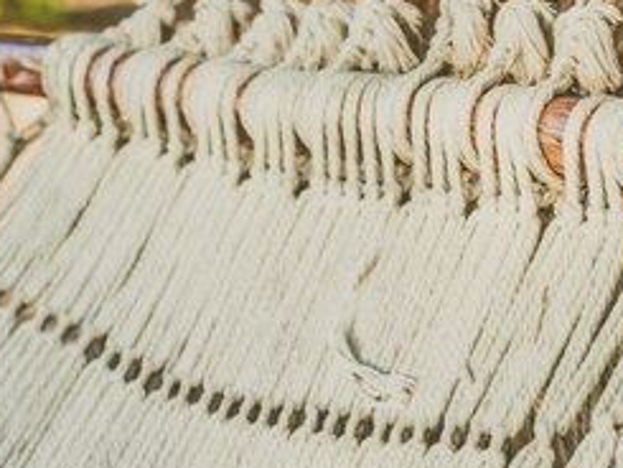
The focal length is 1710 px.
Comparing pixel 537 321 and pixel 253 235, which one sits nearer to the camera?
pixel 537 321

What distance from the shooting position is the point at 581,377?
3.59 ft

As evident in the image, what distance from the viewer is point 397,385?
1182 millimetres

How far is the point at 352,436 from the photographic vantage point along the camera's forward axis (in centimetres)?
120

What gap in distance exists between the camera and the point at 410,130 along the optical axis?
1.25 meters

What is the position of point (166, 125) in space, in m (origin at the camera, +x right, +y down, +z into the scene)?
(-0.12, -0.09, 1.49)

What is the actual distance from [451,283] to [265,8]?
1.25 feet

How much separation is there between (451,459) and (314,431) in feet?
0.45

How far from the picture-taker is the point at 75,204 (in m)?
1.53

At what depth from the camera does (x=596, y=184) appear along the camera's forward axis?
112cm

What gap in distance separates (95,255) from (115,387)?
0.48ft

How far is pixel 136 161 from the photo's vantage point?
1512 mm

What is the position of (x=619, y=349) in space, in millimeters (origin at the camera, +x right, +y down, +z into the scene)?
(198, 74, 1094)

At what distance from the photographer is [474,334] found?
3.83ft

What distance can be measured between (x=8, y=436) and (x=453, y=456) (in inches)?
17.9

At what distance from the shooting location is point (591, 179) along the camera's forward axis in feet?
3.68

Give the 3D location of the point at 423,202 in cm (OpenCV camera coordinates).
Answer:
(8, -2, 126)

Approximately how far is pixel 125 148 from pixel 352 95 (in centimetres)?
30

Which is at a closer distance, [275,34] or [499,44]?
[499,44]

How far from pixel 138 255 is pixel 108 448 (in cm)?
18

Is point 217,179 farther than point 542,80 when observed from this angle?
Yes
